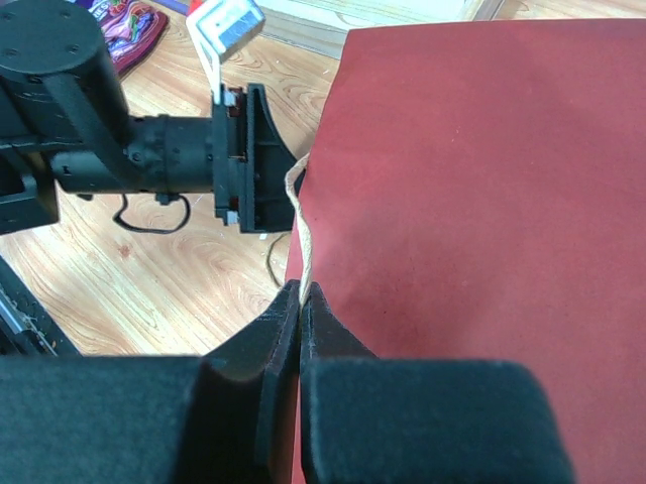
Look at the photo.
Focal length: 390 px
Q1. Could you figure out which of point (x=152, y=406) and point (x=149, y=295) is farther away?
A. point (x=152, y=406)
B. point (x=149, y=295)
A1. B. point (x=149, y=295)

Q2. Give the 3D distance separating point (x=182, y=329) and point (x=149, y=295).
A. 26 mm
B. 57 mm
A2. B. 57 mm

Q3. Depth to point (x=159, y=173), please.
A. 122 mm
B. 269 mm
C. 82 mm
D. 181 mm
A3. B. 269 mm

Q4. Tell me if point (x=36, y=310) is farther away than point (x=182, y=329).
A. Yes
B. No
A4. A. Yes

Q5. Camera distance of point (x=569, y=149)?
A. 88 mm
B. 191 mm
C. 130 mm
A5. B. 191 mm

